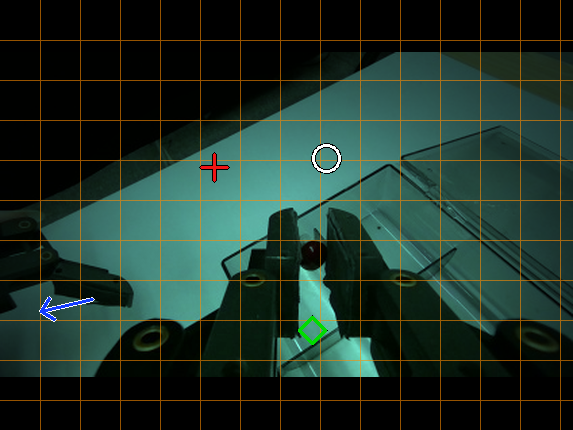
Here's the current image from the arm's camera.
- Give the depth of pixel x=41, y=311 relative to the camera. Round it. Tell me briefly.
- About 0.22 m.
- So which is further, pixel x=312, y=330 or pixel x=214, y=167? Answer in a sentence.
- It's pixel x=214, y=167.
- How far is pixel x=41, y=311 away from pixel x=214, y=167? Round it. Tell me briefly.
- Around 0.18 m, point to point.
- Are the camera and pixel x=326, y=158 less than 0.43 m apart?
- Yes
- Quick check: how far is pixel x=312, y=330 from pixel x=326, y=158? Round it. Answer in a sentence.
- They're about 0.15 m apart.
